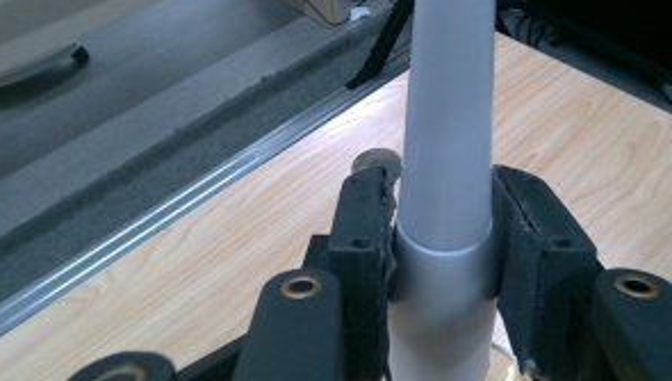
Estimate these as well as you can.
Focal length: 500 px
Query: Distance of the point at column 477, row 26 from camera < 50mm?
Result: No.
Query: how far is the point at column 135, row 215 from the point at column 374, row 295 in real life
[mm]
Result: About 1342mm.
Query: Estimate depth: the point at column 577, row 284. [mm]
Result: About 74mm.
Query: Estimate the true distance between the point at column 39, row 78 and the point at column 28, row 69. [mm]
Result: About 104mm.
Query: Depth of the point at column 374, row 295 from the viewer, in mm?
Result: About 79mm.
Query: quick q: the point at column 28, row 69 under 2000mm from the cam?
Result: Yes.
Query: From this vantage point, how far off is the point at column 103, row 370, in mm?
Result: About 63mm.
